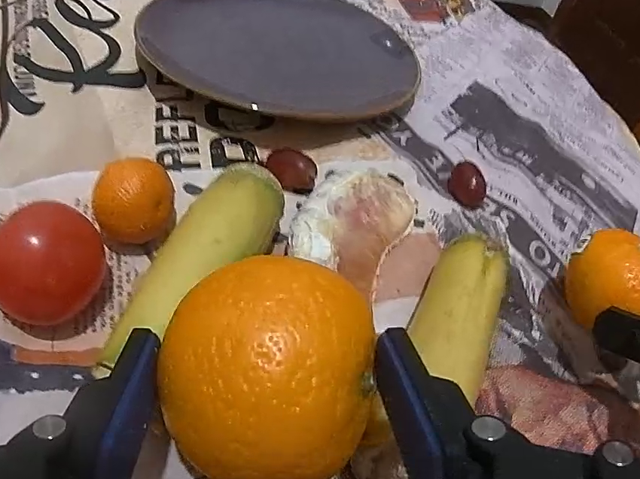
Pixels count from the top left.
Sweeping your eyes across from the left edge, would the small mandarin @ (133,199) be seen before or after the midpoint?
Before
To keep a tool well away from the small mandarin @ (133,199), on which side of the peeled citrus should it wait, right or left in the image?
Right
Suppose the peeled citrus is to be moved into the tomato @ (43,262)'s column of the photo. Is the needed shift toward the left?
Yes
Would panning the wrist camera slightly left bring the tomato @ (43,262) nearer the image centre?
Yes
